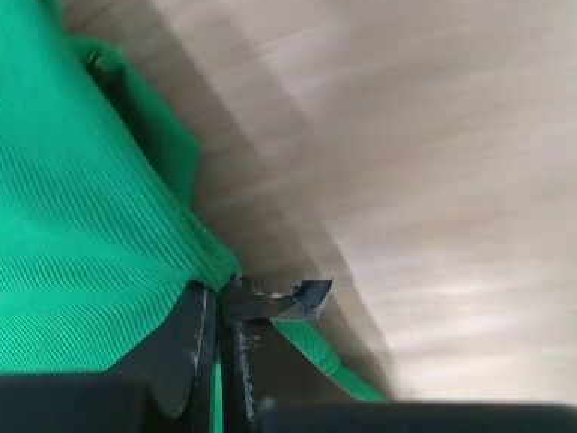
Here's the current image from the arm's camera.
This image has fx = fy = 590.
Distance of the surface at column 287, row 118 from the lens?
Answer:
144 mm
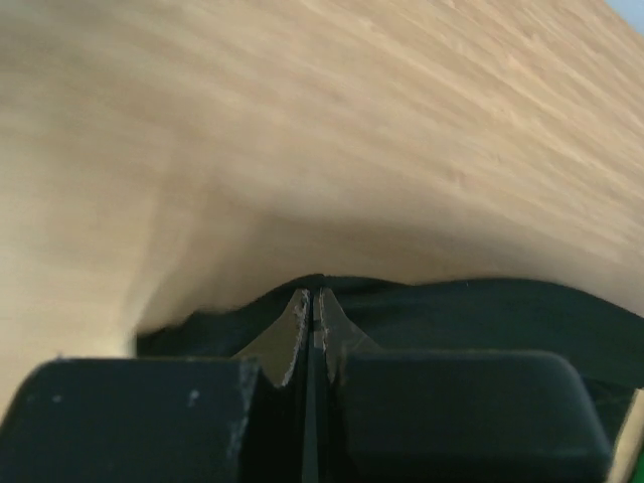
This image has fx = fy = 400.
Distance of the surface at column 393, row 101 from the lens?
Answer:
246 mm
